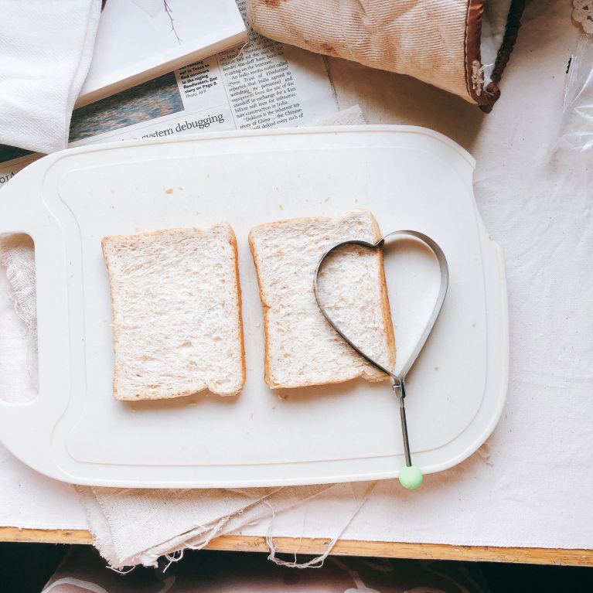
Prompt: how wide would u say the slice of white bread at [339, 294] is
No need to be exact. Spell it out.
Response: Seventy-nine millimetres

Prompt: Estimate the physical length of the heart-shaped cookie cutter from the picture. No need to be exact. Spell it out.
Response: One hundred sixty millimetres

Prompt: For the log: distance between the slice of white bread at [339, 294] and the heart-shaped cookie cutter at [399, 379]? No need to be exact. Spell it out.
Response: Sixty-five millimetres

